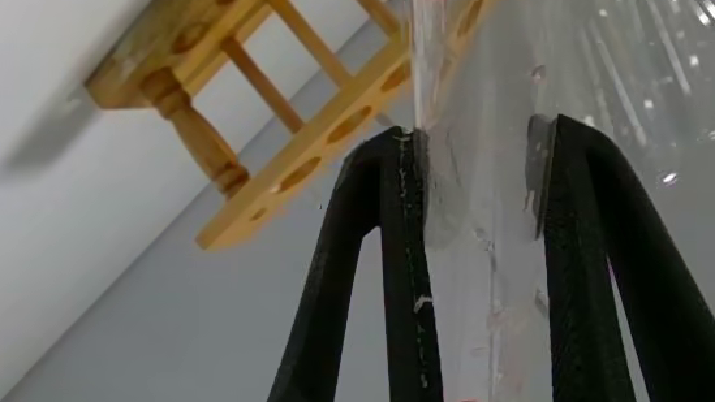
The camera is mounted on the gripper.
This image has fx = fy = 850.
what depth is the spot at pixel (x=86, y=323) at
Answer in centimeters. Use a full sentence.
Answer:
In this image, the depth of the spot at pixel (x=86, y=323) is roughly 65.1 centimetres.
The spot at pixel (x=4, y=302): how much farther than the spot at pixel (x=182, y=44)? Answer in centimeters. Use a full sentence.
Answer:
How much farther the spot at pixel (x=4, y=302) is than the spot at pixel (x=182, y=44) from the camera: 15.2 centimetres.
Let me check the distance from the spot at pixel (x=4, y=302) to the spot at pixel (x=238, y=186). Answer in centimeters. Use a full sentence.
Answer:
The spot at pixel (x=4, y=302) and the spot at pixel (x=238, y=186) are 23.5 centimetres apart.
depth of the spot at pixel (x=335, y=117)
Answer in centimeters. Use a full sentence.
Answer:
The z-distance from the camera to the spot at pixel (x=335, y=117) is 30.9 centimetres.
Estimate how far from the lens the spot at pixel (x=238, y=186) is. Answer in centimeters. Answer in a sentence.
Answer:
The camera's distance to the spot at pixel (x=238, y=186) comes out to 34.2 centimetres.
